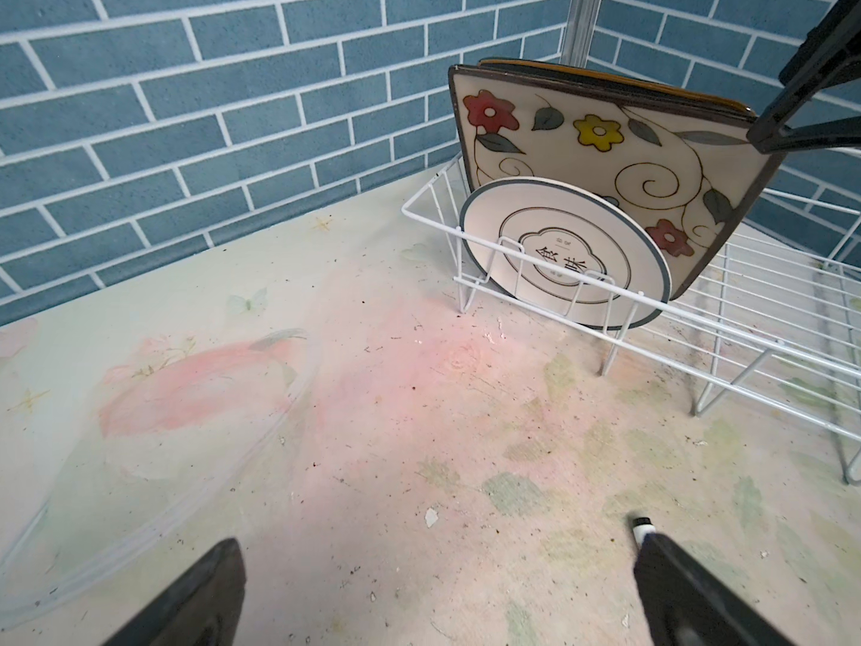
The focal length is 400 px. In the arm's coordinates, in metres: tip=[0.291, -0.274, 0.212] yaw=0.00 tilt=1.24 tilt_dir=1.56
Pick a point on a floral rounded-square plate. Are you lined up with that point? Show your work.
Floral rounded-square plate: pixel (613, 158)
Where the gripper would land if lowered straight down: below the picture
Offset right in the picture ≈ 0.131 m
Offset up in the picture ≈ 0.249 m
Picture right, in the arm's axes = (cos(yaw), sin(yaw)) = (cos(0.00), sin(0.00)) = (1.000, 0.000)
Picture up, in the arm's axes = (-sin(yaw), cos(yaw)) = (0.000, 1.000)
Move = offset right × picture right + offset up × picture up = 0.131 × (1.000, 0.000) + 0.249 × (0.000, 1.000) = (0.131, 0.249) m
Target = tip + move = (0.291, -0.274) + (0.131, 0.249) = (0.422, -0.025) m
Distance to move = √(0.131² + 0.249²) = 0.281 m
Lined up (within 0.02 m)? 0.281 ≥ 0.02, so no
